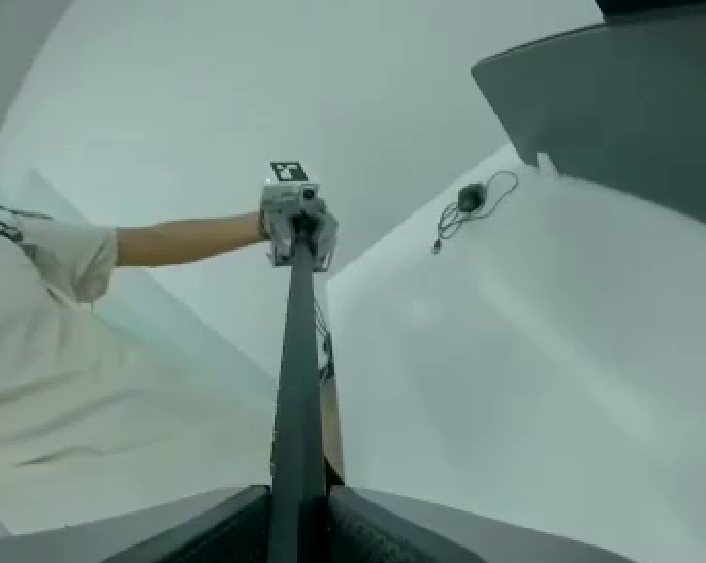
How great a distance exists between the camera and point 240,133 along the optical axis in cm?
133.0

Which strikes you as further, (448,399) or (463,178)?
(463,178)

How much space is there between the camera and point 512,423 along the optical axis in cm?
30.7

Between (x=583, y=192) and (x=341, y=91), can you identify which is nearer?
(x=583, y=192)

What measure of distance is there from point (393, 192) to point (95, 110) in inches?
60.47

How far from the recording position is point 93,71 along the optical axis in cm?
109.2

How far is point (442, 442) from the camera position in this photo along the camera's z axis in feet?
1.12

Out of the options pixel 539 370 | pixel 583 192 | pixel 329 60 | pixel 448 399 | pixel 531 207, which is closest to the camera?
pixel 539 370

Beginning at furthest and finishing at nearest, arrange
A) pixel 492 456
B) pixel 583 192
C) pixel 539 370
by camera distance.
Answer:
pixel 583 192 > pixel 539 370 > pixel 492 456

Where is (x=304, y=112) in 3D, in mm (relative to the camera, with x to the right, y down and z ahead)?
(-196, -754, 1316)

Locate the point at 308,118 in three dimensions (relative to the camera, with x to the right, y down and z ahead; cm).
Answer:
(-18.0, -72.8, 132.7)

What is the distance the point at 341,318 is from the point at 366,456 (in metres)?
0.38

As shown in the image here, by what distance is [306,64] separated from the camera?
122.1 centimetres

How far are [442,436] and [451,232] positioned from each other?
469mm

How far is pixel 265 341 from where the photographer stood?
209.2cm

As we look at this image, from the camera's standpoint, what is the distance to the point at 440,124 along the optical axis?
137.0 cm

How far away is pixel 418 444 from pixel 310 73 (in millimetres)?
1432

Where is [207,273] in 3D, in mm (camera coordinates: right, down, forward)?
(-891, -69, 1803)

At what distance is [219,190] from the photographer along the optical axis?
1443mm

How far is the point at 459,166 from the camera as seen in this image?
145.6 cm

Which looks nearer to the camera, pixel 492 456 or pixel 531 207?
pixel 492 456

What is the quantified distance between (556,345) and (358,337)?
1.224 ft

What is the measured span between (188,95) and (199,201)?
1.657ft
